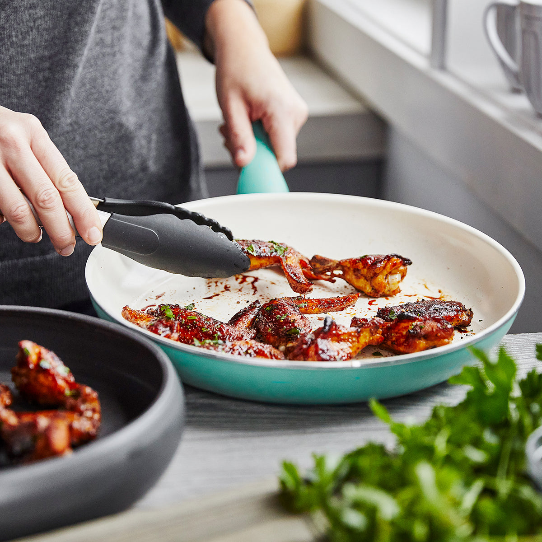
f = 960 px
Prompt: how far away is the spot at pixel (475, 102) from the camera in this shot
Response: Roughly 0.900 metres from the viewpoint.

Prompt: distance from camera to the glazed chicken piece at (193, 323)?
Response: 0.608 metres, roughly.

Prompt: What's the spatial distance between the black tongs at (170, 238) and the spot at pixel (240, 25)?
Response: roughly 0.294 metres

Prompt: depth from camera for the black tongs at (170, 238)
Response: That's 0.629 metres.

Prompt: How far into the scene is the spot at pixel (327, 461), counting from the camera?
Response: 0.482 metres or so.

Prompt: What's the camera depth reading for the spot at pixel (498, 304)?
Response: Somewhere near 0.645 metres.

Prompt: I want to know how far the spot at pixel (240, 25) is from the camera.
Response: 0.844 metres or so.

Prompt: how far apart the glazed chicken piece at (193, 323) and the spot at pixel (327, 461)
Response: Roughly 0.161 metres in a straight line.

